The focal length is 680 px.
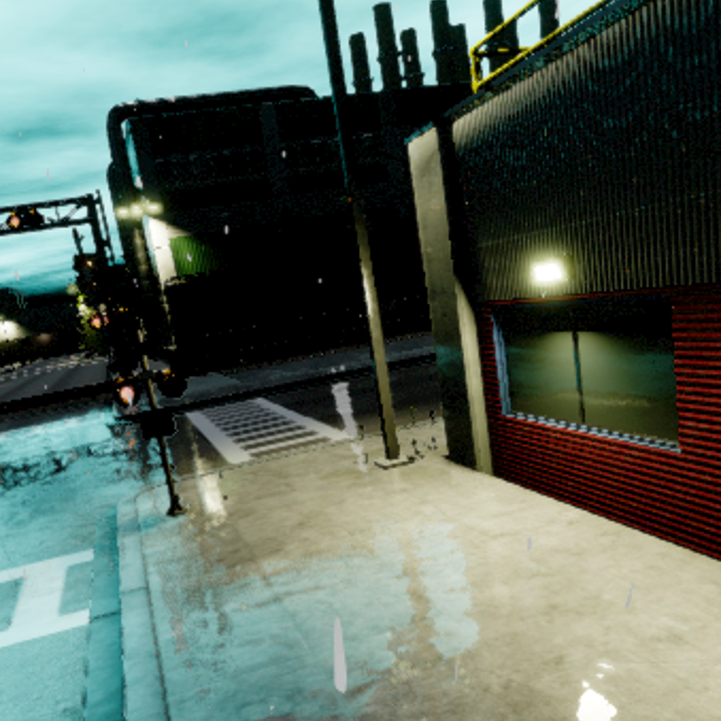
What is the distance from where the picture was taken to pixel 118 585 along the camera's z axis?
26.6ft

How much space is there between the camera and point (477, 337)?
10.0 meters

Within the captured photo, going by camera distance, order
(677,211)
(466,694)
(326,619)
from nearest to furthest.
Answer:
(466,694) < (326,619) < (677,211)

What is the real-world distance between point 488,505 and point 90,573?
5.49 metres

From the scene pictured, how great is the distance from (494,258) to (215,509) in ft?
17.8

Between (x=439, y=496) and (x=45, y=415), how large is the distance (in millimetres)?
25879

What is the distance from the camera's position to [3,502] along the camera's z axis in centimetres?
1389

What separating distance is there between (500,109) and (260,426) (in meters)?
11.7

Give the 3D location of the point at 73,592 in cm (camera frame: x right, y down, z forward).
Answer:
(-376, 304, 827)

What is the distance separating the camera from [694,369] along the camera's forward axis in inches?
258

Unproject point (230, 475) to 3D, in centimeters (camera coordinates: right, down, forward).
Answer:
(-244, 218, 1227)

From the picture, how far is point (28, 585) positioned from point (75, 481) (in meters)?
6.57

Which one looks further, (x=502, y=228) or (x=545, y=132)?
(x=502, y=228)

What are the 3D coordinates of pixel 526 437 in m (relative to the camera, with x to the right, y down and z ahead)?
(2.16, 1.08, 9.27)

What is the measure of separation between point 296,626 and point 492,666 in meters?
1.89

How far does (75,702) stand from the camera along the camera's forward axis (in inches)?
221

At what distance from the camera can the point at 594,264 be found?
24.9 feet

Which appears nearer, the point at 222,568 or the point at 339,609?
the point at 339,609

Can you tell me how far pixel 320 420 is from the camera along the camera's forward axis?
1805 cm

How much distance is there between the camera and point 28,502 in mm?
13548

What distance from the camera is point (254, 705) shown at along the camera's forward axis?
4.86 m

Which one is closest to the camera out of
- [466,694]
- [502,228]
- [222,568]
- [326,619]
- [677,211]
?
[466,694]

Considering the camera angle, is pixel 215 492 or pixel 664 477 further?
pixel 215 492
